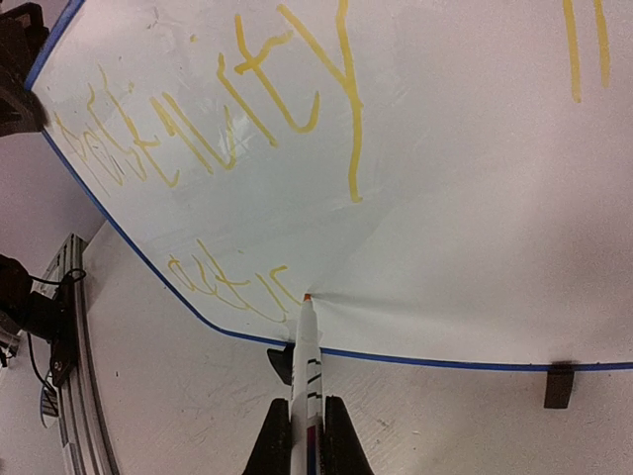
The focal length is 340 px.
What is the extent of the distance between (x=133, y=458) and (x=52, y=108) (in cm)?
30.2

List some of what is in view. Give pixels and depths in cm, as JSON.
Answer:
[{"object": "barrel", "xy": [308, 356], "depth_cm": 11.4}]

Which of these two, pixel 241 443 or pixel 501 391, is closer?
pixel 501 391

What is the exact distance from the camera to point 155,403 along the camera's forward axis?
268mm

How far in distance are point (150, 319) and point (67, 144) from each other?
0.233 m

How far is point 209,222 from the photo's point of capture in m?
0.141

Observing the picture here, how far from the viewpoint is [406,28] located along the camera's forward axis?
0.060 metres

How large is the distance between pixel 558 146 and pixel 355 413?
0.584ft

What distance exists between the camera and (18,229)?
1.555 ft

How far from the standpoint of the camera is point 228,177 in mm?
116

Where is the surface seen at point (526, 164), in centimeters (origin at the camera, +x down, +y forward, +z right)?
(-1.8, 7.0, 5.3)

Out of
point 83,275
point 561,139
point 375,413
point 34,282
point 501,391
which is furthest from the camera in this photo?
point 34,282

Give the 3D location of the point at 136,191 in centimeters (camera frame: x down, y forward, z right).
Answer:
(-2.3, 14.8, -8.2)

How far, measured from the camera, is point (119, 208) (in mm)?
168

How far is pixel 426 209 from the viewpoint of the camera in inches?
3.67

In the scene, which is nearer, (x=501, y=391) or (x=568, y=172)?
(x=568, y=172)

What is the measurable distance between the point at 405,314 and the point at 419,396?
7.3 centimetres

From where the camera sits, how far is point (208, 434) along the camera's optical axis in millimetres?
225
